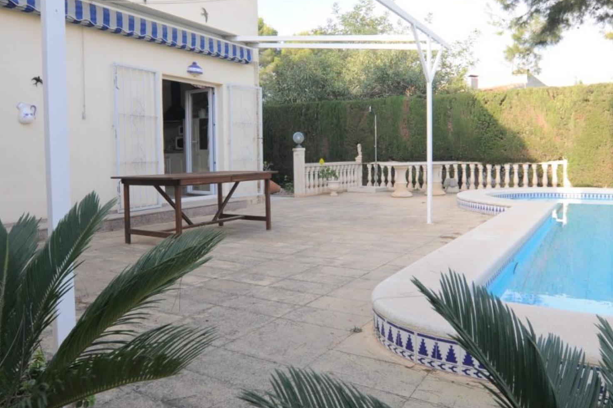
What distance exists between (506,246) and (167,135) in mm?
8797

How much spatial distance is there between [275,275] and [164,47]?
501 cm

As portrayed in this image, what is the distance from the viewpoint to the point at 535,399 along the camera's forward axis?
1.05m

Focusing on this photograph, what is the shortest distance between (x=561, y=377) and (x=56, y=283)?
1.36m

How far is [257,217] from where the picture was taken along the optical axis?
7102mm

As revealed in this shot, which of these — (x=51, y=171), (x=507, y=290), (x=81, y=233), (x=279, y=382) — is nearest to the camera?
(x=279, y=382)

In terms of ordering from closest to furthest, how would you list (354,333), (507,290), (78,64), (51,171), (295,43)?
(51,171) < (354,333) < (507,290) < (78,64) < (295,43)

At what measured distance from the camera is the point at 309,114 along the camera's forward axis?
1481cm

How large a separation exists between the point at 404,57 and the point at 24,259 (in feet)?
55.6

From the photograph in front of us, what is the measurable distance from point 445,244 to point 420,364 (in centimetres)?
307

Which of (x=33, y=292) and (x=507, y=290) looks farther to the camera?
(x=507, y=290)

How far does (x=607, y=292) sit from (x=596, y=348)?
3.01 m

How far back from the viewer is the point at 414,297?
3.23m

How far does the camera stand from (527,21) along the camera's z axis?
519 inches

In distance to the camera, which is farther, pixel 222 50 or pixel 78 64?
pixel 222 50

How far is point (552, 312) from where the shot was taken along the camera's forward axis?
2923mm

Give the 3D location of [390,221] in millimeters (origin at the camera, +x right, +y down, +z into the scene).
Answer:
(1273, 251, 7924)

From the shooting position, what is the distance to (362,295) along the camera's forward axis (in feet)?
13.2

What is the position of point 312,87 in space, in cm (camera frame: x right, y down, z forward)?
(23, -381, 1693)

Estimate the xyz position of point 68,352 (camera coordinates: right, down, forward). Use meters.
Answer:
(-0.62, 0.38, 1.42)

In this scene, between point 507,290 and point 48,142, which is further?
point 507,290

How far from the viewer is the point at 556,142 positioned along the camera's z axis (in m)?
11.7

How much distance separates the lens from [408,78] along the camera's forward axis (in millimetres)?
16867
